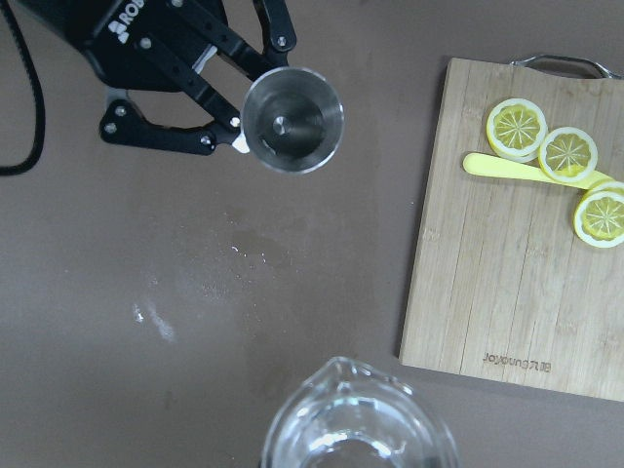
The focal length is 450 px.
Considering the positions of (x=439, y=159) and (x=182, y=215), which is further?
(x=182, y=215)

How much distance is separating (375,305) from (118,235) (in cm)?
30.4

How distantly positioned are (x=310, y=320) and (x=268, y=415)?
121 millimetres

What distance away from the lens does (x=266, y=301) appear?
0.510 meters

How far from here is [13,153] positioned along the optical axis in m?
0.521

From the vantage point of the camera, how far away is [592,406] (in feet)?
1.611

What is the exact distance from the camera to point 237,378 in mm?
516

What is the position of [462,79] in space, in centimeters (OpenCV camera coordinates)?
(15.6, -16.0, 47.0)

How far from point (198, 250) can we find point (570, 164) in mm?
406

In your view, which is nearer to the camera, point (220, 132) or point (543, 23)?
point (220, 132)

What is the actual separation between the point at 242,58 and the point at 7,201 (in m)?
0.432

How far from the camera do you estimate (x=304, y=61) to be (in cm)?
49.6

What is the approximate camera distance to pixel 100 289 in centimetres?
52.1

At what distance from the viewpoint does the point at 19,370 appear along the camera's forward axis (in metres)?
0.532

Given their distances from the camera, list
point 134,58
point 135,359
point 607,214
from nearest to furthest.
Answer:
point 134,58, point 607,214, point 135,359

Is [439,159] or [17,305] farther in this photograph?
[17,305]

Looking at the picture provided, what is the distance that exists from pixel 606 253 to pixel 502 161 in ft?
0.481

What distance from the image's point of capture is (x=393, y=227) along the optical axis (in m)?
0.498

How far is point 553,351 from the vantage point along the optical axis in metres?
0.476

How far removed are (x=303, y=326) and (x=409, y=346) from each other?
4.66 inches

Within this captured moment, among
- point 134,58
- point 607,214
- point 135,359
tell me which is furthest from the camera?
point 135,359

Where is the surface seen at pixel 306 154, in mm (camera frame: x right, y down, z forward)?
(-3, -39, 225)

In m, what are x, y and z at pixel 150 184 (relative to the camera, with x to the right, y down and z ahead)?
(-0.185, -0.055, 0.513)
